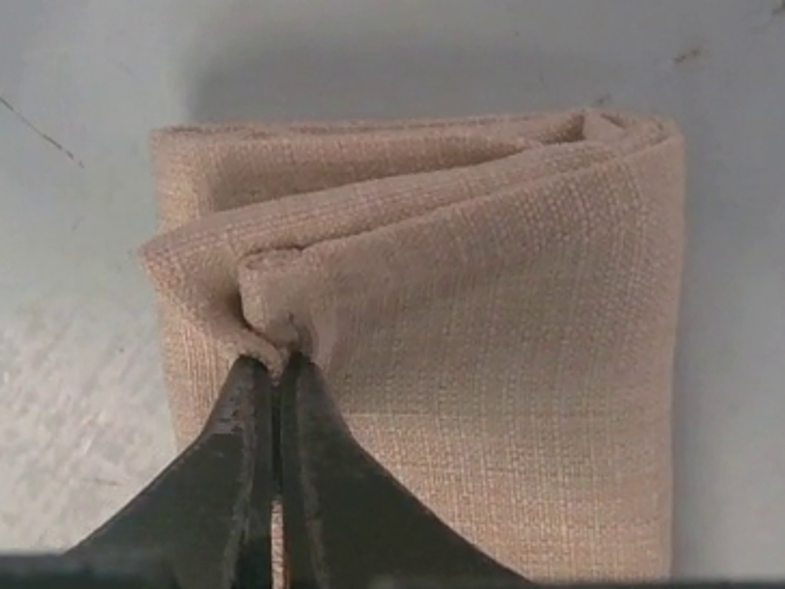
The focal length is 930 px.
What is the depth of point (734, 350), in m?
0.16
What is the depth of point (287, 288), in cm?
13.4
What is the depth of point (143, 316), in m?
0.17
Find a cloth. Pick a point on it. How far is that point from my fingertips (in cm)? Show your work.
Where the fingertips would meet: at (278, 378), depth ≈ 14.9 cm
Cloth: at (436, 251), depth ≈ 13.4 cm
Forward = object depth − fingertip depth = 13.4 − 14.9 = -1.5 cm
Right of the fingertips ≈ 2.3 cm
Down from the fingertips ≈ -2.0 cm
Total distance = √(forward² + right² + down²) = √((-1.5)² + 2.3² + (-2.0)²) = 3.4 cm
